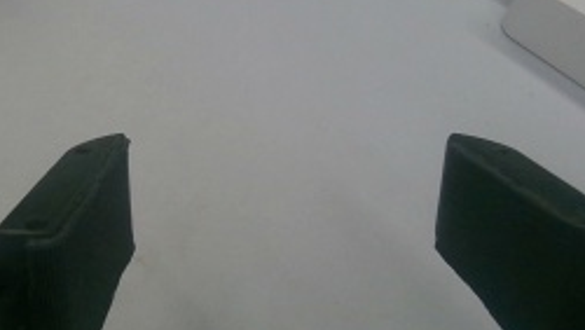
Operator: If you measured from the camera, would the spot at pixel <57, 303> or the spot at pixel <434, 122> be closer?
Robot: spot at pixel <57, 303>
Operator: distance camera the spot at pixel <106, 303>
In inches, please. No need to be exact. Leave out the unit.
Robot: 3
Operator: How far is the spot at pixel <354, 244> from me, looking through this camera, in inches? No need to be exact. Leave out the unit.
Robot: 7
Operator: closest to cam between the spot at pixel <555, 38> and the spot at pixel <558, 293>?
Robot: spot at pixel <558, 293>
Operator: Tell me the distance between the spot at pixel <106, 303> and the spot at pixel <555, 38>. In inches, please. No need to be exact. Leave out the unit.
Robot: 10
